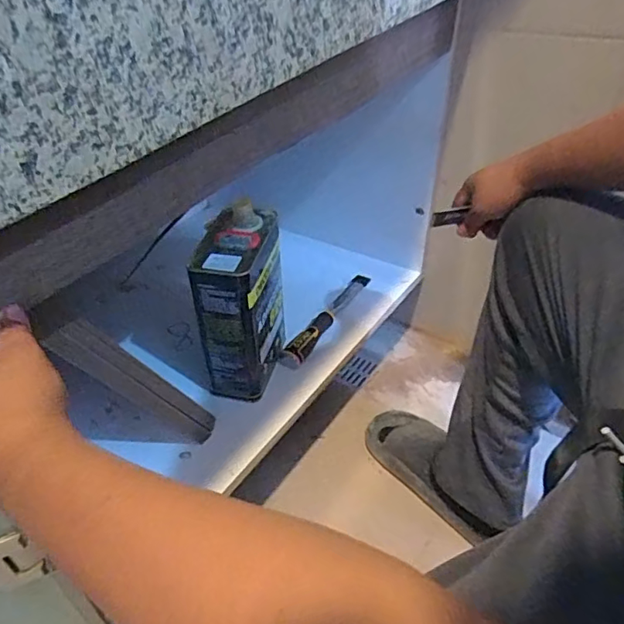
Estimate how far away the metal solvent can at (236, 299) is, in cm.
80.9
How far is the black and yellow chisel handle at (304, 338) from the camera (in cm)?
92.6
